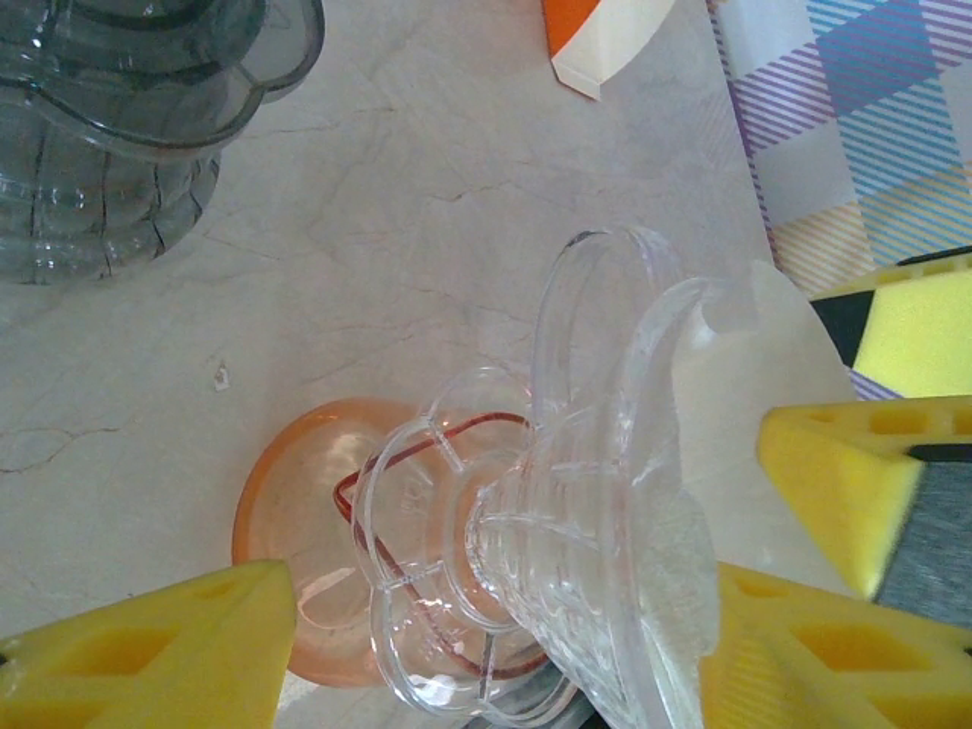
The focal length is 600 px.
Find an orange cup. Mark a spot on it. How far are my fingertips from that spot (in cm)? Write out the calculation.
Where the fingertips would meet: at (482, 592), depth ≈ 9.3 cm
Orange cup: at (296, 517), depth ≈ 21.9 cm
Ahead = object depth - fingertip depth = 21.9 - 9.3 = 12.6 cm
Right of the fingertips ≈ -6.7 cm
Down from the fingertips ≈ 2.0 cm
Distance = √(ahead² + right² + down²) = √(12.6² + (-6.7)² + 2.0²) = 14.4 cm
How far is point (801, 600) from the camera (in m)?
0.07
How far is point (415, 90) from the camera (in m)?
0.31
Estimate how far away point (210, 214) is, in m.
0.22
